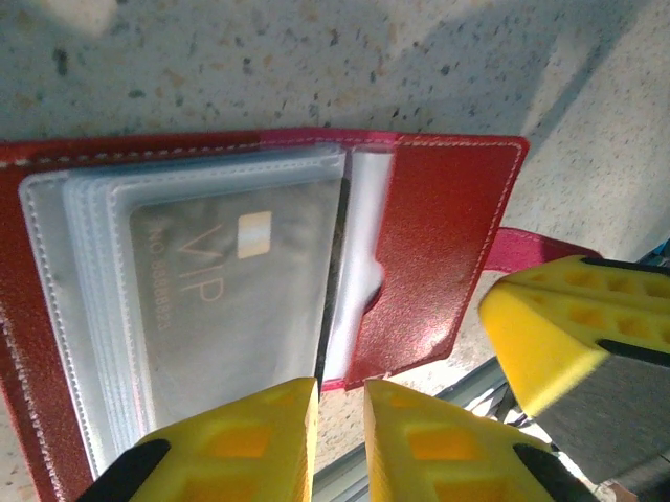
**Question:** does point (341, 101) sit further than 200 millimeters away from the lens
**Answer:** Nope.

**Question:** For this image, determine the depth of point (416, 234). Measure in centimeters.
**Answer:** Its depth is about 14.3 centimeters.

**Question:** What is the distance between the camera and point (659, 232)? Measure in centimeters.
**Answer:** 47.6 centimeters, roughly.

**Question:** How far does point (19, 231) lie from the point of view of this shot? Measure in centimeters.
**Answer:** Depth: 7.4 centimeters.

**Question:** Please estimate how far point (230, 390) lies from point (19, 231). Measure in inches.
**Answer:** Best guess: 2.6 inches.

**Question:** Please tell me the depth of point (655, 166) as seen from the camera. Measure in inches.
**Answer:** Its depth is about 13.1 inches.

